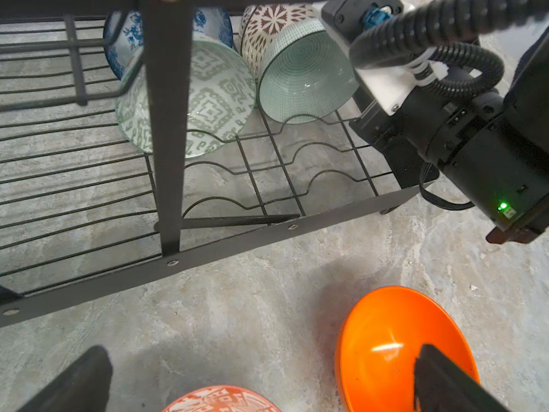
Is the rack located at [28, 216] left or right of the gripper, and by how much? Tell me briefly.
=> Best guess: 194 mm left.
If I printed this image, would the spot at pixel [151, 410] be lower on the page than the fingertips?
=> Yes.
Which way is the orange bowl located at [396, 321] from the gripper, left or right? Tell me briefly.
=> Going by the photo, right.
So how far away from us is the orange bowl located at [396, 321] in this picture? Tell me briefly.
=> 260 mm or so.
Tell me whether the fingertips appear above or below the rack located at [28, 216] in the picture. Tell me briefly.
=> In the picture, the fingertips are below the rack located at [28, 216].
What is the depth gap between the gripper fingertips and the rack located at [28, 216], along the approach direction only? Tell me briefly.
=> 166 mm in the pointing direction.
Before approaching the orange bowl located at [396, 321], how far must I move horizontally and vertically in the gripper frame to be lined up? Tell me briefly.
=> Move the gripper 113 mm right and 126 mm down.
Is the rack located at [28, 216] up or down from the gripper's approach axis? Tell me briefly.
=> The gripper should go down.
